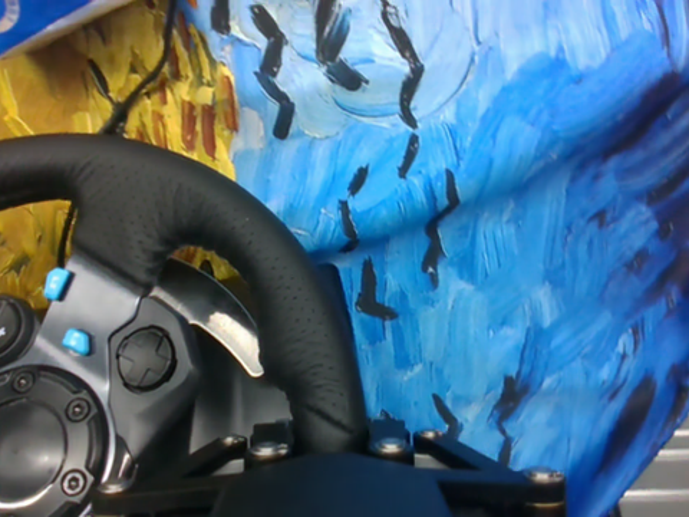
Operator: Which of the spot at column 358, row 262 and the spot at column 29, row 66 is at the front, depth-wise?
Robot: the spot at column 29, row 66
Operator: Let me know the depth of the spot at column 574, row 175.
Robot: about 38.7 cm
Operator: Estimate the distance from the camera to the spot at column 474, row 45.
Robot: about 35.0 cm
